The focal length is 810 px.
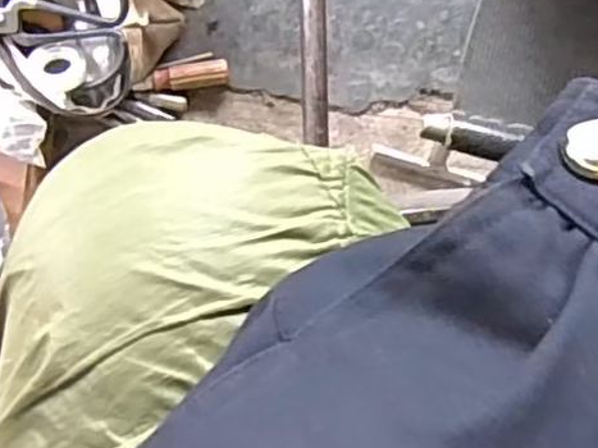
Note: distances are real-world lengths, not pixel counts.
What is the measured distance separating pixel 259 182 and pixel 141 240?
0.143 ft

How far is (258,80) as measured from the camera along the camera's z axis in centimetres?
66.7

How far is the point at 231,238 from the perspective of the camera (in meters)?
0.247

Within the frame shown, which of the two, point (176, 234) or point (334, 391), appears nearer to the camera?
point (334, 391)

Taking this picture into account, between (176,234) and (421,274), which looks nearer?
(421,274)

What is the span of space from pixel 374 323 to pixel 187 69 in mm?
471

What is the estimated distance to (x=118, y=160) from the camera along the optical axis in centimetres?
25.8

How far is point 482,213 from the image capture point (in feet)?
0.681

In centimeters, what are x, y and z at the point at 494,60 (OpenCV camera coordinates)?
(10.7, -9.2, 46.7)

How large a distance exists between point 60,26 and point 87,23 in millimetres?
55

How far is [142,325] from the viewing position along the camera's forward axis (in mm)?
236

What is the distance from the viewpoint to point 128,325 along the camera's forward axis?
23.6 centimetres

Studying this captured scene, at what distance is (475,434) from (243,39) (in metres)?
0.532

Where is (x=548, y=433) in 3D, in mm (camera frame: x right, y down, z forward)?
(49, 41, 177)

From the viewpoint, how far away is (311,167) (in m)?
0.272

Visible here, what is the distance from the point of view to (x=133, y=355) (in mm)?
235

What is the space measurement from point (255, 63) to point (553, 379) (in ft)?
1.707

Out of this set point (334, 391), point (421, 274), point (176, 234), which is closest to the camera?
point (334, 391)

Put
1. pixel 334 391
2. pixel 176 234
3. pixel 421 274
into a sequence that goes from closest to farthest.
pixel 334 391, pixel 421 274, pixel 176 234

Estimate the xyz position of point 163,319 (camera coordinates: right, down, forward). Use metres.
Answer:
(-0.040, 0.028, 0.237)

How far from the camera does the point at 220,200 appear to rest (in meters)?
0.252
